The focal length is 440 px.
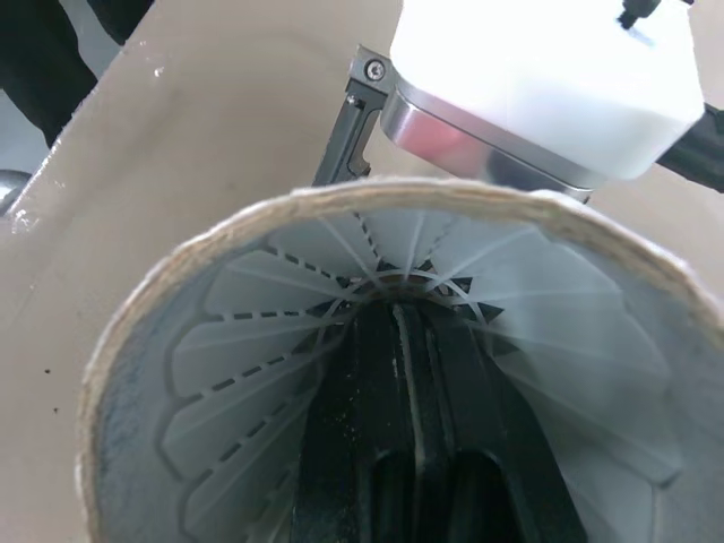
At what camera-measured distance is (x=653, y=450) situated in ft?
0.194

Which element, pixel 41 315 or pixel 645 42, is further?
pixel 41 315

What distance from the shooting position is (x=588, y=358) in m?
0.066

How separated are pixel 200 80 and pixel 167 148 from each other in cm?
3.9

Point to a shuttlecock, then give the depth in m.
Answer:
(238,395), 0.068 m

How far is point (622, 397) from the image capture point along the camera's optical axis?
2.45 inches

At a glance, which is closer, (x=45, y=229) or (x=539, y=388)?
(x=539, y=388)

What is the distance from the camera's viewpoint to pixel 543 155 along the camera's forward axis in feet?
0.239

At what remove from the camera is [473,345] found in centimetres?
6.7

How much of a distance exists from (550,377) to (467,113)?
0.047 meters

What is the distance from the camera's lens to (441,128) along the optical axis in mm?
77

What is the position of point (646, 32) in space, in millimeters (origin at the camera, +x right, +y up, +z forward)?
(42, 36, 65)

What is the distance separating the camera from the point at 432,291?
0.285ft

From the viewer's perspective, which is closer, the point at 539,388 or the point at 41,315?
the point at 539,388

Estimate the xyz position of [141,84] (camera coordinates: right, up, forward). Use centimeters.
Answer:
(-10.1, 8.6, 19.9)

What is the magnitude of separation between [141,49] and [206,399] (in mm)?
206

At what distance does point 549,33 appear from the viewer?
6.4 cm
